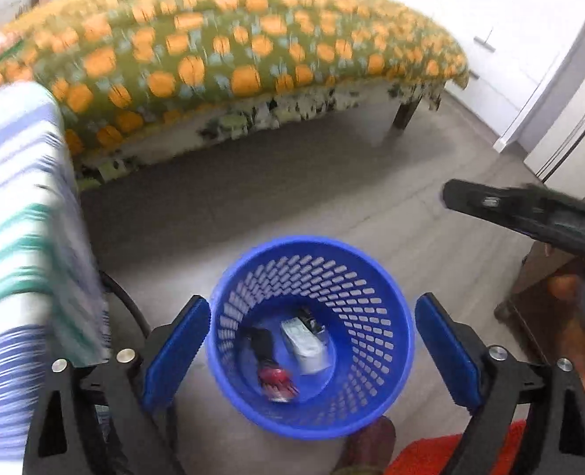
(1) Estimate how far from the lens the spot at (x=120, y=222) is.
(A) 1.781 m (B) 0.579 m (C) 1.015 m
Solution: (B)
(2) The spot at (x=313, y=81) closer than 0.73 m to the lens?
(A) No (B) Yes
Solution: (B)
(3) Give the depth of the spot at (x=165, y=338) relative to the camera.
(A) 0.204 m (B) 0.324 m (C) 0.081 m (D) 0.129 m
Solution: (C)
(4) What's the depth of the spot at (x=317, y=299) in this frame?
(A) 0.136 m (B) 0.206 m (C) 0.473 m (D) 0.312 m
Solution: (C)
